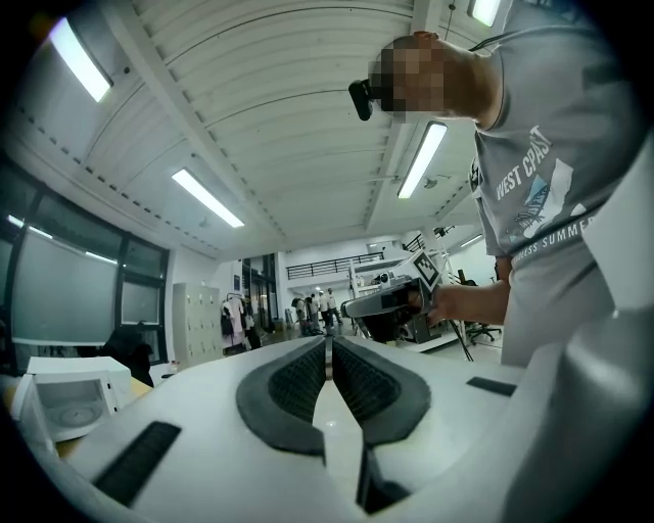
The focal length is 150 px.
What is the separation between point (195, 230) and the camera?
8.464 ft

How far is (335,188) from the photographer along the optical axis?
228.8 cm

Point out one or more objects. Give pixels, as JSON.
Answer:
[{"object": "white microwave", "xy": [63, 393]}]

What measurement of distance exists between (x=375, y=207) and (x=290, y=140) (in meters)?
1.726

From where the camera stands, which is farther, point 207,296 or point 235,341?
point 235,341

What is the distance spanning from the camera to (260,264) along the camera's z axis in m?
5.006

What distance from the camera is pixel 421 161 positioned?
1.431m

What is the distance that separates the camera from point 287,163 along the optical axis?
67.42 inches

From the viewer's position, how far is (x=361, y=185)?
229.2cm

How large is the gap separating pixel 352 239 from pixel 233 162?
2811 mm

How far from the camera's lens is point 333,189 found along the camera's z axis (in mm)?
2306

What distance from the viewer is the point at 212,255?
3.372m

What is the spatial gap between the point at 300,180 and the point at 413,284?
2208 mm

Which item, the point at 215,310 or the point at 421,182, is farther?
the point at 215,310

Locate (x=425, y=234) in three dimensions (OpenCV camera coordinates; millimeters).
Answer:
(2359, -635, 3362)

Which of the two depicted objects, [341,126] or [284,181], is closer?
[341,126]

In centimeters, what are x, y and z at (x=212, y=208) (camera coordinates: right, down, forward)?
(-147.6, -66.1, 165.1)

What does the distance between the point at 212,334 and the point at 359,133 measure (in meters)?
4.037
